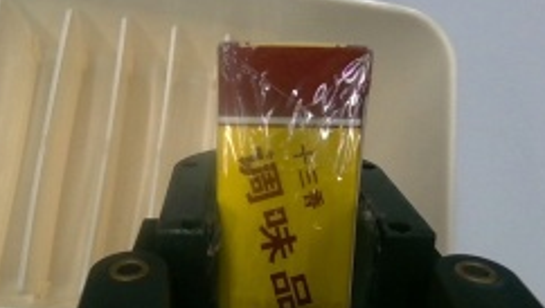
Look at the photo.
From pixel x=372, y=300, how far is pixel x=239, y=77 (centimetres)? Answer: 4.3 centimetres
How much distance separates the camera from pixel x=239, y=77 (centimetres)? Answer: 8.5 centimetres
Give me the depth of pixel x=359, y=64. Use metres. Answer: 0.086 metres
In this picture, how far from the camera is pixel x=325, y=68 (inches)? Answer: 3.4 inches
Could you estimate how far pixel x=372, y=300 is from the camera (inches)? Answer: 3.2 inches
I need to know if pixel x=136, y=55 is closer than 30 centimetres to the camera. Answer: Yes
